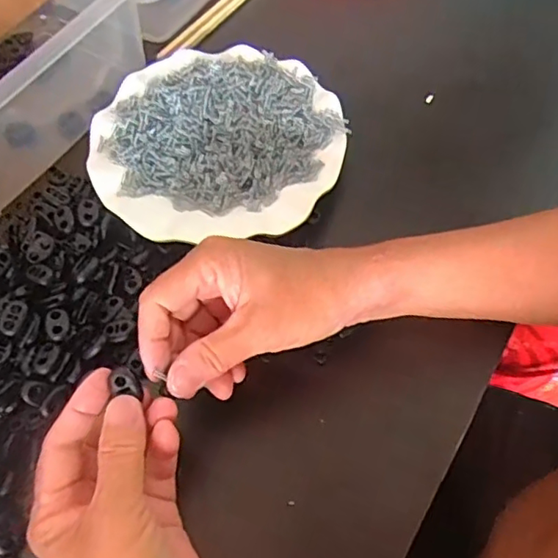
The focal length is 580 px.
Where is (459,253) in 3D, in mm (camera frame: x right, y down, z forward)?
(98, -14, 312)

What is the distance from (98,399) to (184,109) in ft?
0.775

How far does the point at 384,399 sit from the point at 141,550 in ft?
0.564

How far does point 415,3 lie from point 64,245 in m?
0.375

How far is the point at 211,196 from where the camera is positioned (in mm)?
414

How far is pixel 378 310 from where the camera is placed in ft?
1.023

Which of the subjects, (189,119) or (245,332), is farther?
(189,119)

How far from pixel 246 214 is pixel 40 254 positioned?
13.8cm

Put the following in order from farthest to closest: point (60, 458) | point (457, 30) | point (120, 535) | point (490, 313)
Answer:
point (457, 30) → point (490, 313) → point (60, 458) → point (120, 535)

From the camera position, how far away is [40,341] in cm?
35.4

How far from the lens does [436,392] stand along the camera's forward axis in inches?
13.91

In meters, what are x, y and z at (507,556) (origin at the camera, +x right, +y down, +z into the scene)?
(0.131, 0.158, 0.330)

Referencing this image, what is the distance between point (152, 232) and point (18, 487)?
6.89 inches

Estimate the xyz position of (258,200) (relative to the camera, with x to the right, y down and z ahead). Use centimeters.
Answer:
(-1.5, -5.6, 41.1)

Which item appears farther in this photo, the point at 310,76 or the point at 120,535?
the point at 310,76

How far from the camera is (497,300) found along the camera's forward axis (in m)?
0.322

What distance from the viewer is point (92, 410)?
28.9 centimetres

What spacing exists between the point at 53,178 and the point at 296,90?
19.5 centimetres

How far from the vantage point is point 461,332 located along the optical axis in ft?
1.158

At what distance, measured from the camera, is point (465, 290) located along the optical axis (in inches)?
12.43

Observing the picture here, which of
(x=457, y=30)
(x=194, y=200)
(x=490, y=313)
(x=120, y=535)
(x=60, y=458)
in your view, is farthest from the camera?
(x=457, y=30)

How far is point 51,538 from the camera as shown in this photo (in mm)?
263

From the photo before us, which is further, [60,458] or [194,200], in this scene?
[194,200]
